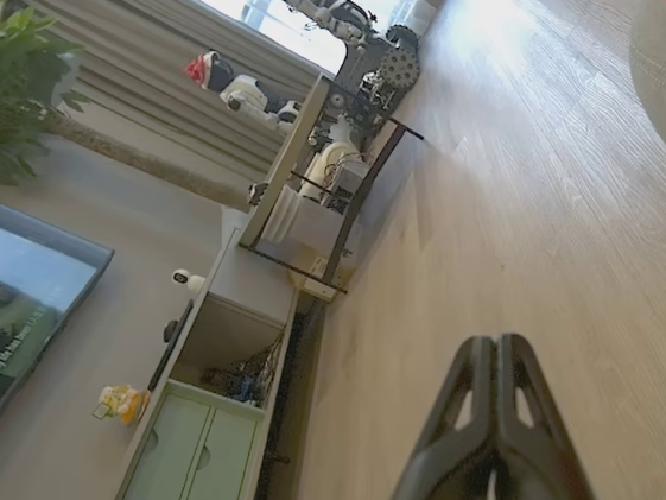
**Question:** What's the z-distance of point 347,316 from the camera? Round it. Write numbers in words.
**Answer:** seven feet

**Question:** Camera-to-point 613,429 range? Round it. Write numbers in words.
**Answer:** two feet

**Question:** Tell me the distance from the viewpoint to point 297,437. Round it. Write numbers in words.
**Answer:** seven feet

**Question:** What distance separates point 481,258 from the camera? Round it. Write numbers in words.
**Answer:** four feet

